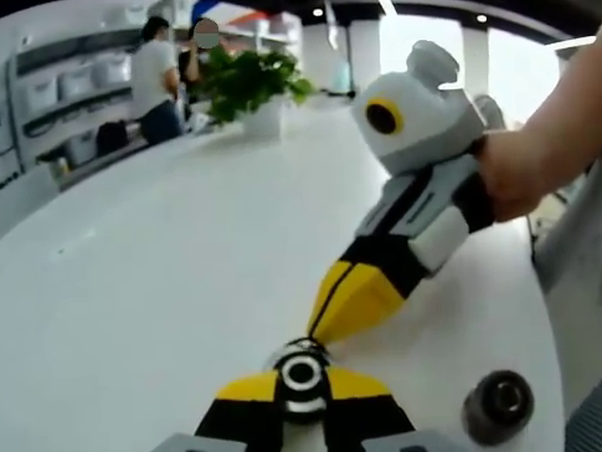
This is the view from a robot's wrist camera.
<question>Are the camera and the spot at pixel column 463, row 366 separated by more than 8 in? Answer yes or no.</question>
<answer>No</answer>
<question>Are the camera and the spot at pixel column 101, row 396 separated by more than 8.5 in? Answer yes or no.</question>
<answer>No</answer>
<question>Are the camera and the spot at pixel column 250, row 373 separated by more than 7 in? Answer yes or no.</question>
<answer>No</answer>
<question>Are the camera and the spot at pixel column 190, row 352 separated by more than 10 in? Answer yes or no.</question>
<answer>No</answer>
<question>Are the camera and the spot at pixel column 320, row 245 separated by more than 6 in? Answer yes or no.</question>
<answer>Yes</answer>
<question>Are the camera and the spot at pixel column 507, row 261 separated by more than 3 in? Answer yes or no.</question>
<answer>Yes</answer>
